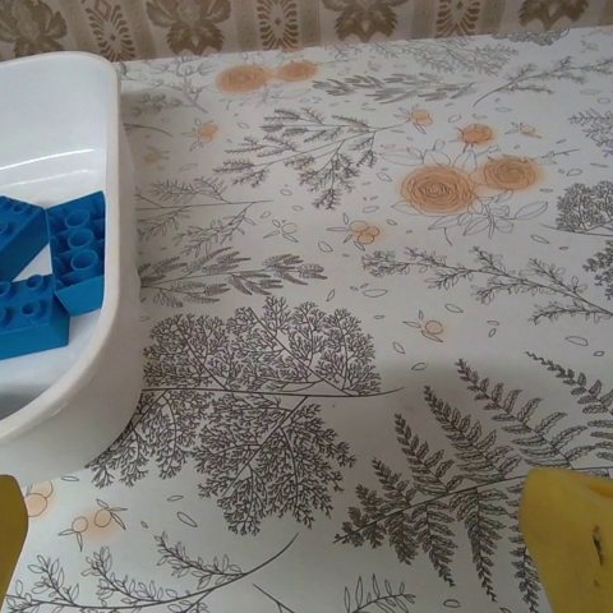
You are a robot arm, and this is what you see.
To point straight at the white container @ x=26, y=128, the robot's hand shifts in its camera picture up.
The left/right displacement of the floral cloth @ x=406, y=248 relative to the tool tip is 7.1 cm right.
The axial distance from the jaws to the floral cloth @ x=406, y=248 is 17.2 cm.
Ignoring sideways offset, the white container @ x=26, y=128 is ahead of the fingertips along the tool axis by 25.6 cm.
